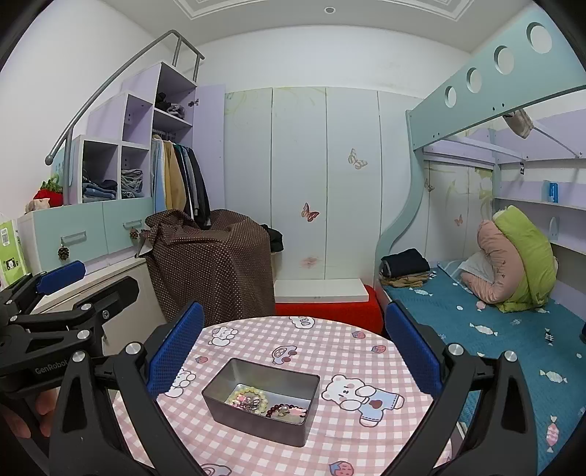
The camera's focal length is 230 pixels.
Is the surface at (273, 60) less than 3 m out from the lens?
Options: Yes | No
Yes
How far into the scene is the surface at (324, 86), counting from the camera?
Options: 1.40 m | 0.76 m | 0.41 m | 0.22 m
1.40 m
If I'm looking through this camera, how far away is the surface at (420, 93)?
Options: 1.32 m | 0.73 m | 0.40 m
1.32 m
What distance is there between the surface at (273, 60) and the surface at (324, 86)?
Options: 1.80 m | 0.94 m | 0.49 m | 0.25 m
0.49 m
Depth to the surface at (451, 75), please.
Options: 0.33 m | 0.63 m | 1.22 m | 0.17 m
1.22 m
From where this photo was taken, how far away is the surface at (276, 424)?
Options: 0.47 m | 0.20 m | 0.31 m
0.20 m
In this image, is the surface at (203, 238) over 0.49 m away from the camera?
Options: Yes | No
Yes
Find the depth of the surface at (416, 257).
Options: 1.35 m | 0.63 m | 0.43 m | 0.92 m
1.35 m
